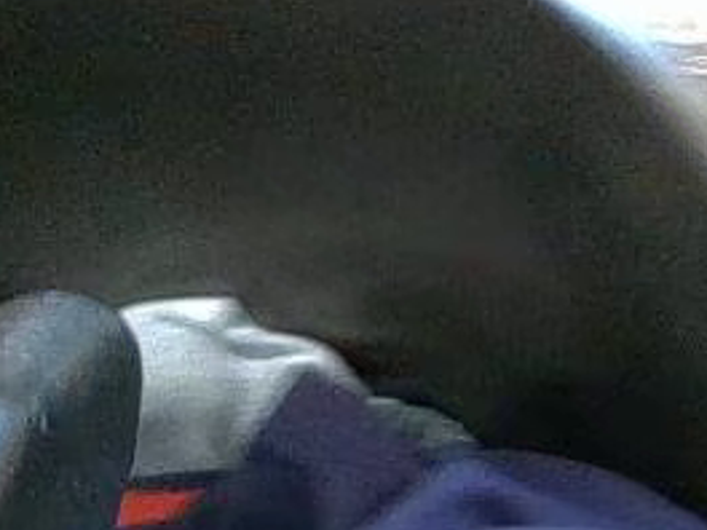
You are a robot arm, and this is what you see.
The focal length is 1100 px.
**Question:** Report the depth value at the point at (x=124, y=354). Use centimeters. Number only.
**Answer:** 9.3

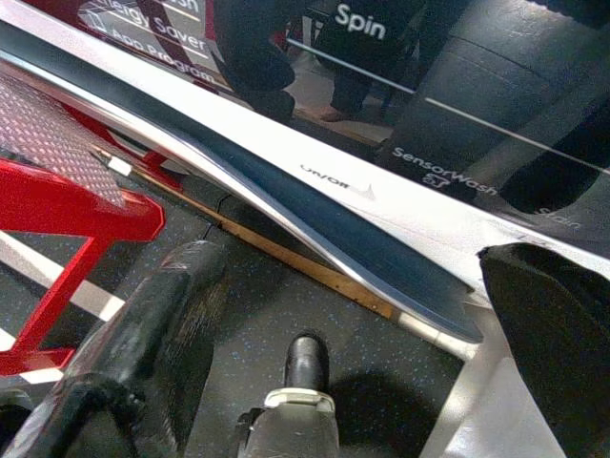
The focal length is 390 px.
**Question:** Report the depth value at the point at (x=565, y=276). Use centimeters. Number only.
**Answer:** 7.3

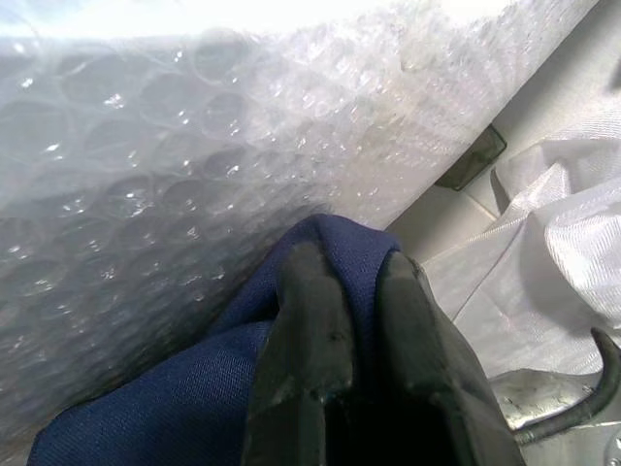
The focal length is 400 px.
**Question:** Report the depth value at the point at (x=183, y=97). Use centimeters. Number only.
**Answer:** 6.6

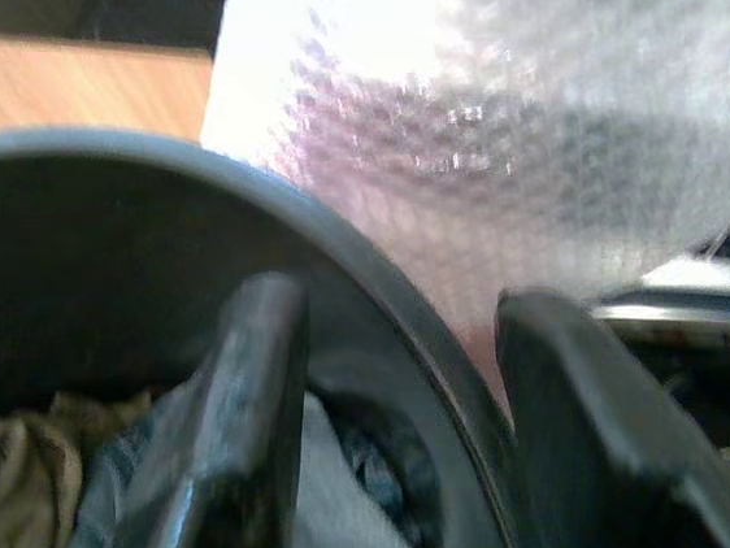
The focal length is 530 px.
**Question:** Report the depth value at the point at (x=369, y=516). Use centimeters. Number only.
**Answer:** 24.3

